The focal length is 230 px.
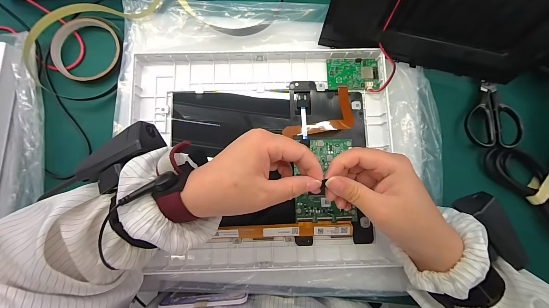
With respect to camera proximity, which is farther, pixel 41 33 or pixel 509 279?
pixel 41 33

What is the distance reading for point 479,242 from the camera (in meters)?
0.18

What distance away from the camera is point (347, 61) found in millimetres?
292

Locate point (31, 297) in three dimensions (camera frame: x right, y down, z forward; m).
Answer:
(-0.182, 0.107, 0.172)

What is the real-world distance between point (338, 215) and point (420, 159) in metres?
0.13

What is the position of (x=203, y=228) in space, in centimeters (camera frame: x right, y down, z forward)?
(-6.1, 6.4, 19.8)

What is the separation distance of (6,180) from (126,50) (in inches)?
8.40

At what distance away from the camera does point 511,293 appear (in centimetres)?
20.4

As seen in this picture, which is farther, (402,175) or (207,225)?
(207,225)

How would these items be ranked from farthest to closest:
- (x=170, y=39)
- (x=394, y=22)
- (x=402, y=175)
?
(x=170, y=39), (x=394, y=22), (x=402, y=175)

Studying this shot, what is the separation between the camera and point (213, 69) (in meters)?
0.29

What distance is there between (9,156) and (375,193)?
41.8 cm

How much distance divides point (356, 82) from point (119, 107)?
0.980ft

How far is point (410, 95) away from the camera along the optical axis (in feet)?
0.96

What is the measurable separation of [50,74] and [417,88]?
0.47 metres

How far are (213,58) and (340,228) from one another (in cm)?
25.7

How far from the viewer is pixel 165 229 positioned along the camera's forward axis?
0.17 m

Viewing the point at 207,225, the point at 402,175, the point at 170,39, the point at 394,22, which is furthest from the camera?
the point at 170,39

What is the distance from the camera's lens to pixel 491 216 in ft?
0.70

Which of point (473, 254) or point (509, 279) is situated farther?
point (509, 279)

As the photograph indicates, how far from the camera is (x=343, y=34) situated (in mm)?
272

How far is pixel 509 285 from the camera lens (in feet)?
0.68

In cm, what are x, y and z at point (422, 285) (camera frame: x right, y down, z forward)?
(13.2, 11.7, 20.5)
